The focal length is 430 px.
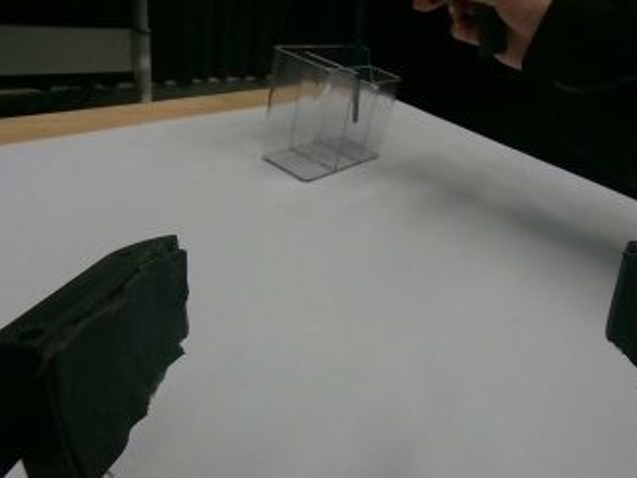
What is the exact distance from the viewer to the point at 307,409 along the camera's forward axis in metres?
0.203

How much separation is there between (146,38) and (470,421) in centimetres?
185.8

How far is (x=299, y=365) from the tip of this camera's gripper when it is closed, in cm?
12.8

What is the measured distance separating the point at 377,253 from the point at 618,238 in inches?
11.36

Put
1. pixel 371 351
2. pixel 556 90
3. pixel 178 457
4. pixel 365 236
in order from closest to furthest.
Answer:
pixel 178 457, pixel 371 351, pixel 365 236, pixel 556 90

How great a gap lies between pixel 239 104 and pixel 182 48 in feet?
6.979

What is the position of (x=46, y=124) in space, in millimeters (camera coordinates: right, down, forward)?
(-261, -111, 439)

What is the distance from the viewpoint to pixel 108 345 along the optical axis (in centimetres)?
6.7

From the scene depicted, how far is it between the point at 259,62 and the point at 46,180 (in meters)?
2.756

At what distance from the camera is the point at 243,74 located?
2808 millimetres

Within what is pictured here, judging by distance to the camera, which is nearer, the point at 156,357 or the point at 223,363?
the point at 156,357

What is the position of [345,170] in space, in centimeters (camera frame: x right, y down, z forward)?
(2.8, -6.8, 43.1)

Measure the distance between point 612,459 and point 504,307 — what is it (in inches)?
4.30

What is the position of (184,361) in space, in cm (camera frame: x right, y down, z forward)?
(-6.4, 5.9, 21.4)

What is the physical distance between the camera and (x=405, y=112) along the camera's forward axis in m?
0.635

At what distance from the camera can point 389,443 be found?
0.639ft

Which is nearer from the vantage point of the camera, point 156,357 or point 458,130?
point 156,357

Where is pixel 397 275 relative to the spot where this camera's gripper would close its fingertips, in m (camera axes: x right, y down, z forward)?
(0.036, 0.018, 0.190)

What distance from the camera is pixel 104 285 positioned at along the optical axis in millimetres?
72

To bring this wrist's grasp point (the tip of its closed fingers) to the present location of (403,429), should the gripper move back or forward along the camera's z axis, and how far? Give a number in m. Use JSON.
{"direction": "forward", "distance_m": 0.090}

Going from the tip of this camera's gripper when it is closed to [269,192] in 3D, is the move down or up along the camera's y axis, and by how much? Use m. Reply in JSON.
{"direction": "up", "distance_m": 0.047}

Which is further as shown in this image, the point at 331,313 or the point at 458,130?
the point at 458,130

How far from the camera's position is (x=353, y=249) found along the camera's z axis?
0.319 m

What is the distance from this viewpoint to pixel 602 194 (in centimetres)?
52.1

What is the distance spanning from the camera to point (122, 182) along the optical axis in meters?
0.340

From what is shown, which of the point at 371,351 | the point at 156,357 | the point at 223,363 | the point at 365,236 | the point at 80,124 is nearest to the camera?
the point at 156,357

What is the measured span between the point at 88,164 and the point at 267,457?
0.277 meters
